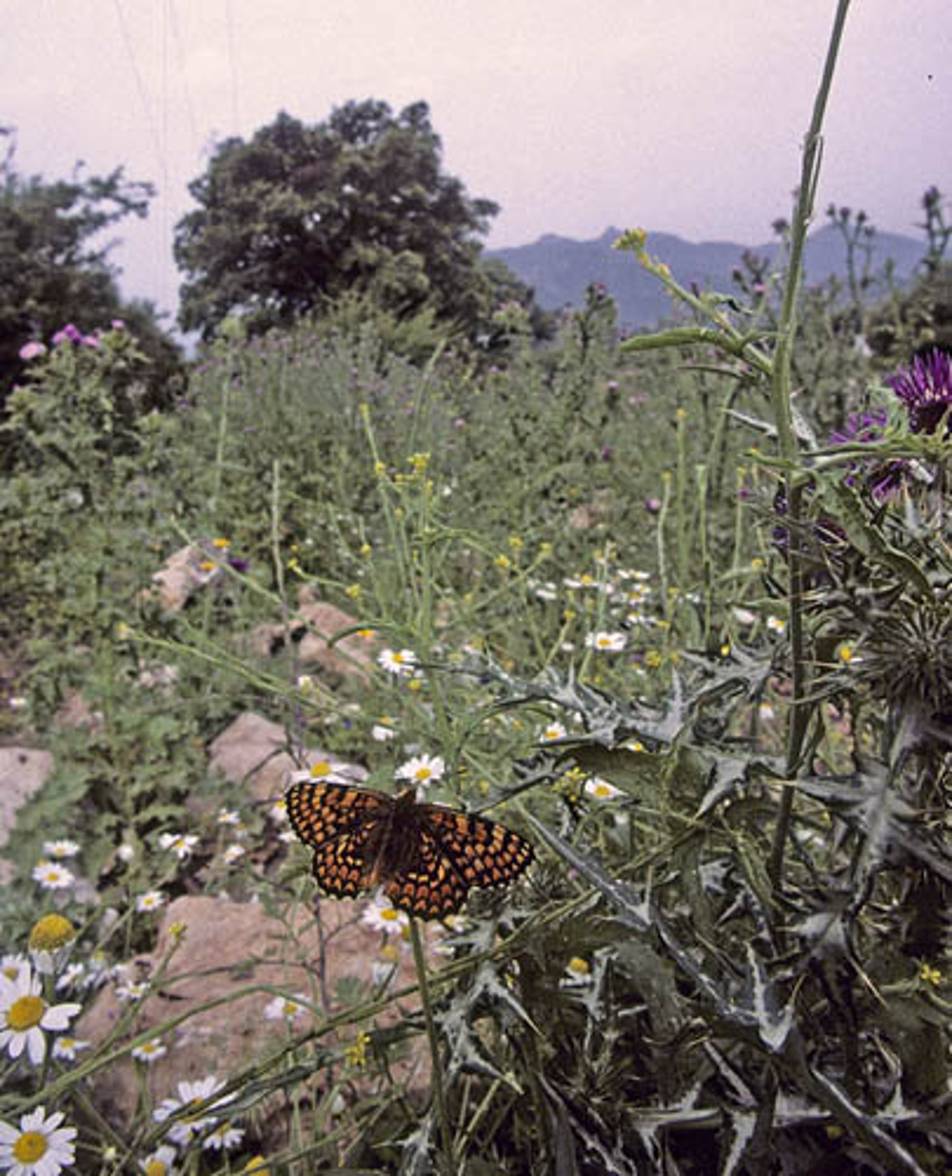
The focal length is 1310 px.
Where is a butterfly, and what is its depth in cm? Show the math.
Location: (403, 847)
Edges: (287, 814), (520, 873)
Size in pixels = sqrt((520 - 287)^2 + (873 - 814)^2) = 240 px
Actual size: about 5.1 cm
Depth = focal length * actual size / size in pixels = 1310 * 5.1 / 240 = 27.8 cm
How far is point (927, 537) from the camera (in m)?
0.248
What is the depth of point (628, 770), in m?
0.274
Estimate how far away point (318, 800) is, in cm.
29.5
